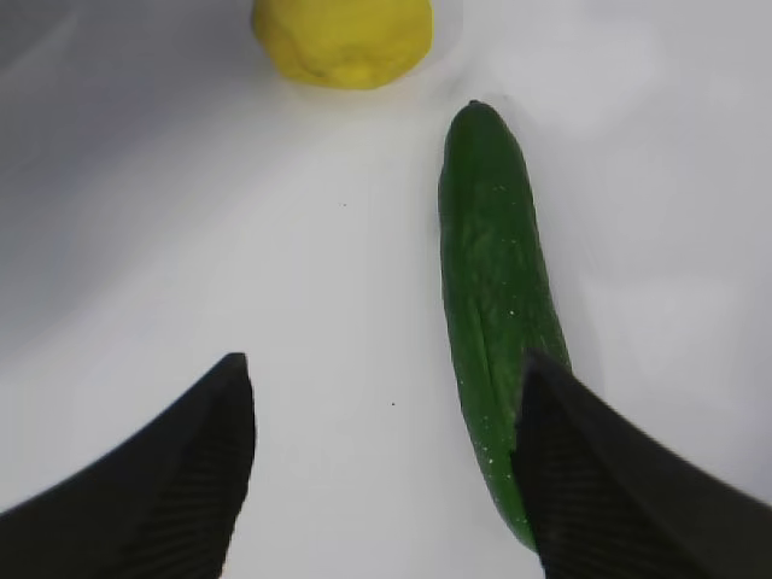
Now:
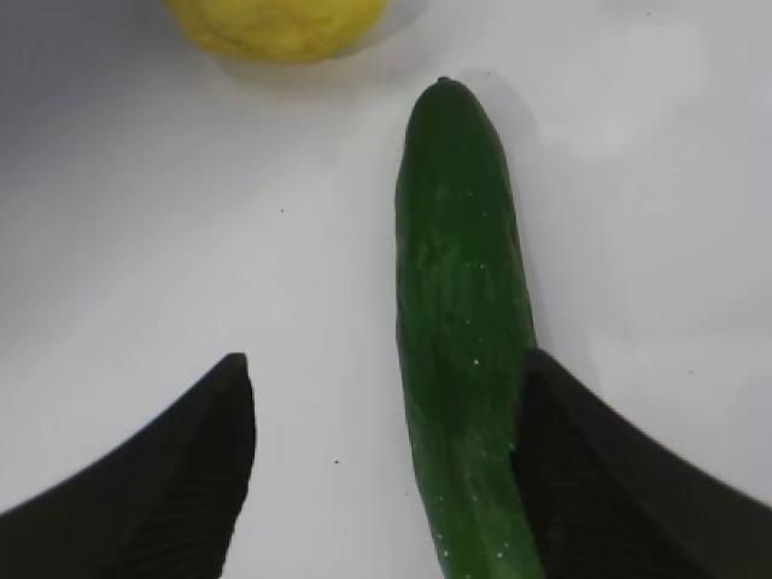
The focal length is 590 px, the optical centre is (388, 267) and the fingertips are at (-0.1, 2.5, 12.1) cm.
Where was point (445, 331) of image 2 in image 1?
[486, 292]
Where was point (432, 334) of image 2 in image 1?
[476, 295]
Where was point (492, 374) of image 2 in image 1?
[525, 321]
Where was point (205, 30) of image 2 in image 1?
[296, 65]
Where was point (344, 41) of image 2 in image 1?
[399, 73]
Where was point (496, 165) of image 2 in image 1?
[518, 166]
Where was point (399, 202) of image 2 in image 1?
[445, 194]
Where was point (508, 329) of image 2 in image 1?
[534, 288]
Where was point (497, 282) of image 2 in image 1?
[525, 254]
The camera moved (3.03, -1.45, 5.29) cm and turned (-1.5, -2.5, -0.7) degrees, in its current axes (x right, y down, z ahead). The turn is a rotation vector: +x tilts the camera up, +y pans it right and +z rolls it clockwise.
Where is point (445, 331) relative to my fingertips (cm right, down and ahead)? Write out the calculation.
Match in image 1: (486, 292)
Lens distortion: small
With the camera's turn undone = (486, 292) rotated by (1.5, 2.5, 0.7) degrees = (512, 278)
Parallax in x = 512 - 445 = 67 px
Pixels from centre = 512 - 388 = 124 px
Depth = (focal length · move right - pixels from centre · move ahead) / parallax = (590 · 3.03 - 124 · 5.29) / 67 = (1787.7 - 655.96) / 67 = 1131.74 / 67 = 16.9 cm
Right of the camera = (x - centre x) · depth / focal length = (445 - 388) · 16.9 / 590 = 1.6 cm
Down from the camera = (y - centre y) · depth / focal length = (331 - 267) · 16.9 / 590 = 1.8 cm
From the fingertips = (right, down, depth) - fingertips = (1.6, 1.8, 16.9) - (-0.1, 2.5, 12.1) = (1.7, -0.7, 4.8) cm
Between the fingers? no
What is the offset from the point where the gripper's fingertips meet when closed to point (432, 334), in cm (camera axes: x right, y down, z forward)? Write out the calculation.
Match in image 1: (476, 295)
Lens distortion: small
With the camera's turn undone = (476, 295) rotated by (1.5, 2.5, 0.7) degrees = (502, 281)
Parallax in x = 502 - 432 = 70 px
Pixels from centre = 502 - 388 = 114 px
Depth = (focal length · move right - pixels from centre · move ahead) / parallax = (590 · 3.03 - 114 · 5.29) / 70 = (1787.7 - 603.06) / 70 = 1184.64 / 70 = 16.9 cm
Right of the camera = (x - centre x) · depth / focal length = (432 - 388) · 16.9 / 590 = 1.3 cm
Down from the camera = (y - centre y) · depth / focal length = (334 - 267) · 16.9 / 590 = 1.9 cm
From the fingertips = (right, down, depth) - fingertips = (1.3, 1.9, 16.9) - (-0.1, 2.5, 12.1) = (1.4, -0.6, 4.8) cm
Between the fingers? no
